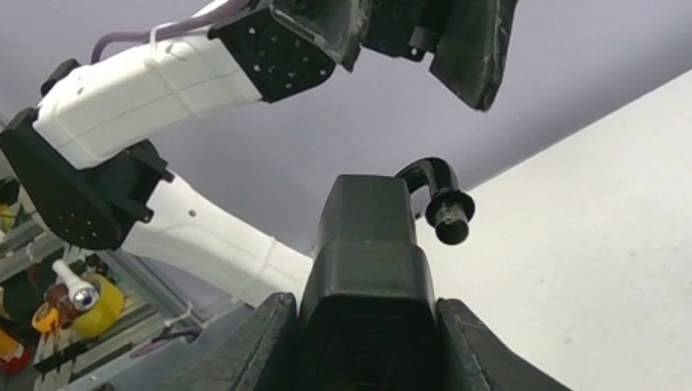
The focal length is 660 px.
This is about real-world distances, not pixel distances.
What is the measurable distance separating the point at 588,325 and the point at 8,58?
655mm

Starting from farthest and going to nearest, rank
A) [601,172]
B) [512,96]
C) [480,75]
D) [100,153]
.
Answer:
[512,96] > [601,172] > [100,153] > [480,75]

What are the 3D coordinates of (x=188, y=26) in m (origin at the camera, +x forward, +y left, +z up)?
(0.418, 0.097, 0.104)

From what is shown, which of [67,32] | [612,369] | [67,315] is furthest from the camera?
[67,315]

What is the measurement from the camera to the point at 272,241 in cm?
59.8

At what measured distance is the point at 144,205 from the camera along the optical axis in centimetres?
54.9

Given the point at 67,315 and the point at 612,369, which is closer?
the point at 612,369

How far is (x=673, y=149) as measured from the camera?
75.1 cm

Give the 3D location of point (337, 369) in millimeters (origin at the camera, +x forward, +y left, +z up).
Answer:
(122, 1, -32)

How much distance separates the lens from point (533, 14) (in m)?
0.802

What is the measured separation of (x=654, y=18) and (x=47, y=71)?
0.729 meters

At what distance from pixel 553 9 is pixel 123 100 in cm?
55.5

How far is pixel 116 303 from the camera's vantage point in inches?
41.01

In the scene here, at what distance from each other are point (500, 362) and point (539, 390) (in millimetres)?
11

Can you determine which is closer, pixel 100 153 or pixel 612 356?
pixel 100 153

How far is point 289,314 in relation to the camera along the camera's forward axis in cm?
13.2

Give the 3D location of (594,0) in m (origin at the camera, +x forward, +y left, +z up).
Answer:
(0.807, -0.306, 0.239)

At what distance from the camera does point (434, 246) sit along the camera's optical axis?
833mm

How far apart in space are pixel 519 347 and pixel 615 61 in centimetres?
42.5

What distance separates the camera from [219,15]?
1.326 feet

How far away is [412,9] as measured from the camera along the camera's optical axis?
276 millimetres

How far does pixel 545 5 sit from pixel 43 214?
1.974 feet

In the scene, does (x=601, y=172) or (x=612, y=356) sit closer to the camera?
(x=612, y=356)
